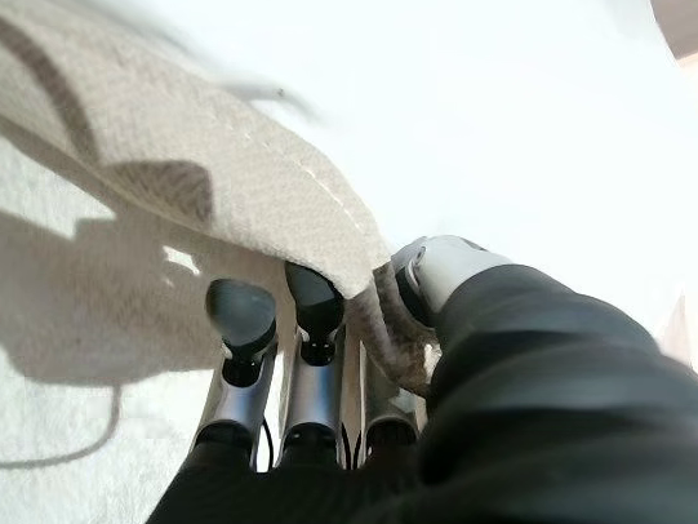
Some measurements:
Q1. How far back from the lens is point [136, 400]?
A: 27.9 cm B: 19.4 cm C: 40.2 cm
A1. B

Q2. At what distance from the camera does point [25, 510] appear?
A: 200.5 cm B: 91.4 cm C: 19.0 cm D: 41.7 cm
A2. C

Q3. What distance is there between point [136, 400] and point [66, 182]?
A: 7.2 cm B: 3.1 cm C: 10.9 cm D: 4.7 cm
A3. C

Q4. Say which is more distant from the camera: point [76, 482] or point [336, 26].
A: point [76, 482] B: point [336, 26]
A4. B

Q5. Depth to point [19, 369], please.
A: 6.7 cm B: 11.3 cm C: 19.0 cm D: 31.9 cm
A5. C

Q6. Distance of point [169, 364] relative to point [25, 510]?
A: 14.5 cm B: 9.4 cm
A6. B

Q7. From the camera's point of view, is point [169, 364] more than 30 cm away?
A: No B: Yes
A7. A

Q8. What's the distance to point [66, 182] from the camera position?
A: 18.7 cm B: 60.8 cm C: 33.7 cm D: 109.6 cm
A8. A

